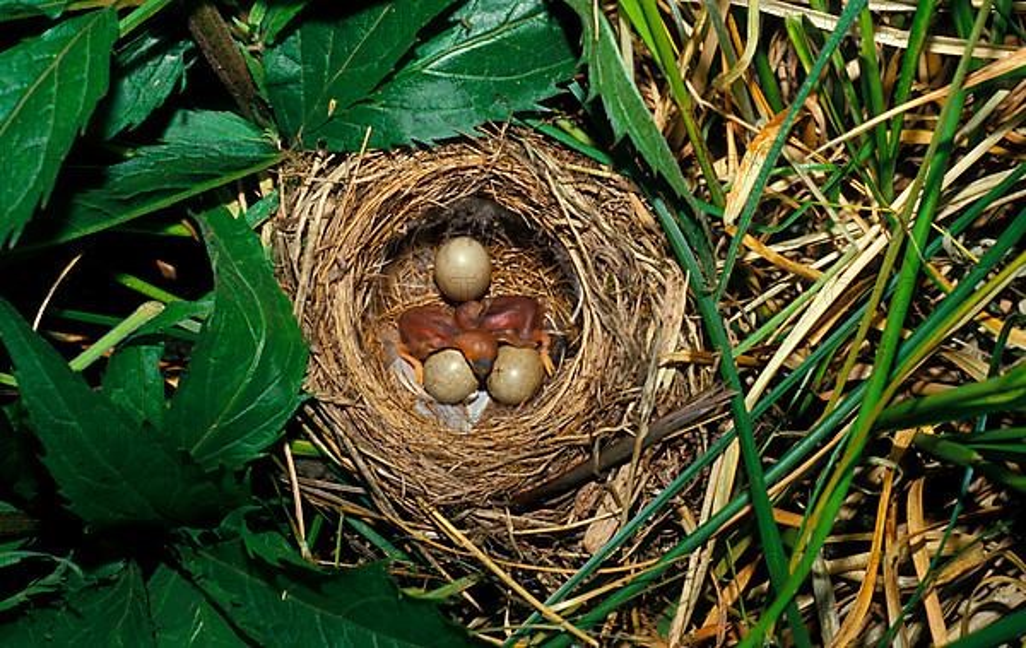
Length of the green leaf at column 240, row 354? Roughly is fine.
7 centimeters

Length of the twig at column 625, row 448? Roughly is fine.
7 centimeters

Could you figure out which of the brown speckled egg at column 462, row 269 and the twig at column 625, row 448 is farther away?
The brown speckled egg

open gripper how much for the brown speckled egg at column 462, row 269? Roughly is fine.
2 centimeters

